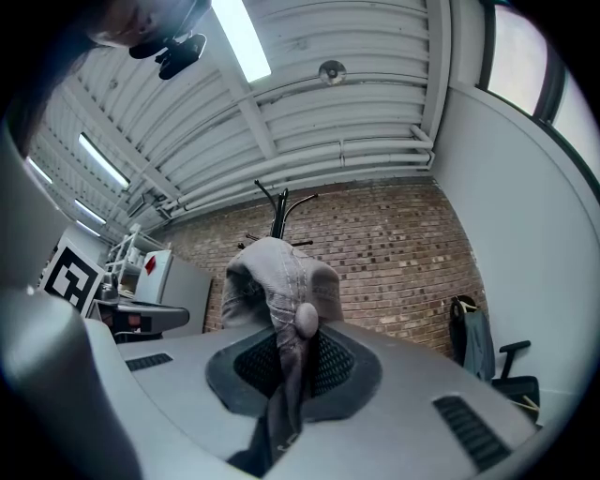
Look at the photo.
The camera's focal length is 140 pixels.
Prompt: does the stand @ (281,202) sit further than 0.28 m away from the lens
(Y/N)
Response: Y

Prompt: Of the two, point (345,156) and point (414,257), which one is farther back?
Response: point (345,156)

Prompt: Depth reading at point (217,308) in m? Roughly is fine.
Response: 1.2

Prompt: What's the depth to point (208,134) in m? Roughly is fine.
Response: 1.2

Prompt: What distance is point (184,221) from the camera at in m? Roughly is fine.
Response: 2.0

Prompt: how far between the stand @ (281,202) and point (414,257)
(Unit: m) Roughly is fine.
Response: 1.2

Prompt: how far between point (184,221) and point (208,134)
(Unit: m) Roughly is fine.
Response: 1.5

